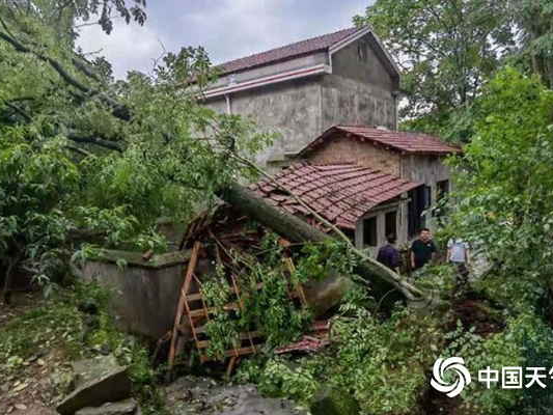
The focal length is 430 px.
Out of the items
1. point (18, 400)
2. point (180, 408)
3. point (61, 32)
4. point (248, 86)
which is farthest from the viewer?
point (248, 86)

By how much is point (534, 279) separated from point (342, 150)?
7280 millimetres

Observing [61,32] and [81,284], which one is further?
[61,32]

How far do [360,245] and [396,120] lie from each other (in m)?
8.70

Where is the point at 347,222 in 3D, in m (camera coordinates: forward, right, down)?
(8.08, 1.33, 0.28)

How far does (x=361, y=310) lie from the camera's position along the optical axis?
19.2 feet

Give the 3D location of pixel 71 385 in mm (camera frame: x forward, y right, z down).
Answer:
(3431, -1620, 1404)

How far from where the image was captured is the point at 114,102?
6968 mm

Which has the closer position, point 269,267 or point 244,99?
point 269,267

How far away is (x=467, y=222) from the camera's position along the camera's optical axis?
607 centimetres

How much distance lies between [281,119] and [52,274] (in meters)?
9.57

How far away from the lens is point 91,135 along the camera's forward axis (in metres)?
6.95

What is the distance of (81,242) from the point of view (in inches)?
209

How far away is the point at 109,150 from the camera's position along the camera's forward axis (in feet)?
24.1

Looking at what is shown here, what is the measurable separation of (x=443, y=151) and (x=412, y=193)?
6.51 feet

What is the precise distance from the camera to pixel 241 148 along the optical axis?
25.1 ft

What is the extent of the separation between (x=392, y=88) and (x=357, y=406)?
14.2 m

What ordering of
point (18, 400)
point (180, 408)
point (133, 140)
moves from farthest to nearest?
point (133, 140), point (180, 408), point (18, 400)

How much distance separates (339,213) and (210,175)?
278 centimetres

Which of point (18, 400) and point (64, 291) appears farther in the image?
point (64, 291)

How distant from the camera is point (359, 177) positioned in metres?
11.0

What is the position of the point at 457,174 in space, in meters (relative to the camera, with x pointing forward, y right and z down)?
(7.14, 3.03, -0.55)

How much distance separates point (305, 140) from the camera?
43.3ft
